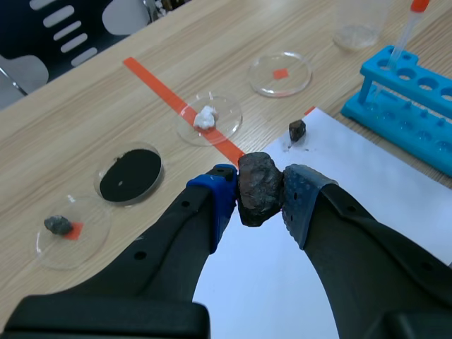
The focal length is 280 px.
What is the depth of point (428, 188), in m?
0.28
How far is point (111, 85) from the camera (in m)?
0.46
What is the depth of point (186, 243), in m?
0.09
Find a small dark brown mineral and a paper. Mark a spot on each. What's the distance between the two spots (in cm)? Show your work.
Small dark brown mineral: pixel (259, 176), depth ≈ 13.7 cm
Paper: pixel (261, 291), depth ≈ 25.8 cm
Offset across the image ≈ 10.9 cm
Depth offset = 25.8 - 13.7 = 12.1 cm
Distance = sqrt(offset across the image^2 + depth offset^2) = sqrt(10.9^2 + 12.1^2) = 16.3 cm
